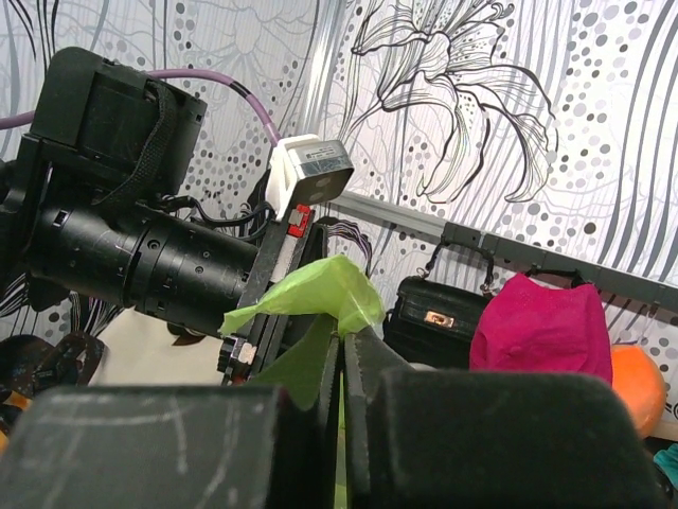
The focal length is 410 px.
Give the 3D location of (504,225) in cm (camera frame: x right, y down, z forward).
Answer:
(26.0, -5.6, 65.1)

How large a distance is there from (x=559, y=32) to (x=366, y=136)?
1.167ft

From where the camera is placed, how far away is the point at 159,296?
216mm

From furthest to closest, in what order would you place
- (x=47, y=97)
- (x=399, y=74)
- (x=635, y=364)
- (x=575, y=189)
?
1. (x=399, y=74)
2. (x=575, y=189)
3. (x=635, y=364)
4. (x=47, y=97)

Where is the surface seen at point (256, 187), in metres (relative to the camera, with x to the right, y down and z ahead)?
(-0.176, -0.154, 0.867)

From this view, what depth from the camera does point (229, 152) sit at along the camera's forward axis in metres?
0.785

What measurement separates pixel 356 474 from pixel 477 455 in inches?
1.39

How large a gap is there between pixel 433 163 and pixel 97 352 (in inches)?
24.29

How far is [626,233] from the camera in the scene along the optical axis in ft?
1.811

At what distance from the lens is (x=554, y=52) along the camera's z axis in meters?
0.598

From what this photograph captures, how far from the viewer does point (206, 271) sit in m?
0.216

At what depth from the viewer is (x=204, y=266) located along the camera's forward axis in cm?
21.6

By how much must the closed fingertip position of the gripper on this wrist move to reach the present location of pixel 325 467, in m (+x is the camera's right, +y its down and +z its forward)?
(-0.002, 0.013, -0.087)

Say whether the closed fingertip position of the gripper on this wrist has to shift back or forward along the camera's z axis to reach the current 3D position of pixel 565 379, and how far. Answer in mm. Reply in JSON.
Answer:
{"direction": "back", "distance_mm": 115}

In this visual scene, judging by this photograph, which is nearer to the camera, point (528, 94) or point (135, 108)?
point (135, 108)

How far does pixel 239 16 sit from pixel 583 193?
62.3 centimetres

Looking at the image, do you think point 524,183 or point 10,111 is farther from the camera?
point 524,183

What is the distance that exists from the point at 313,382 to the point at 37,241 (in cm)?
19.5

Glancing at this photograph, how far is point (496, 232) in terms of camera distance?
659 millimetres

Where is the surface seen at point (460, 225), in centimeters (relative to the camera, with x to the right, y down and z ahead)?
(19.0, -5.6, 65.4)

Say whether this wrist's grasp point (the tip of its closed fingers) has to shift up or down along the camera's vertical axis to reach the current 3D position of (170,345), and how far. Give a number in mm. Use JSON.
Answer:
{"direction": "down", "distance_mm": 120}

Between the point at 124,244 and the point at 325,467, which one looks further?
the point at 124,244

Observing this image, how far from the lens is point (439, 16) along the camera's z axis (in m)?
0.706

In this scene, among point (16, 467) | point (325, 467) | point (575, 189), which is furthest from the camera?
point (575, 189)

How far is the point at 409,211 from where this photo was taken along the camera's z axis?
0.736 m

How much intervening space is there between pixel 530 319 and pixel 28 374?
0.672 m

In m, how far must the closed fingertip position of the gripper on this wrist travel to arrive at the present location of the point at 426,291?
0.536
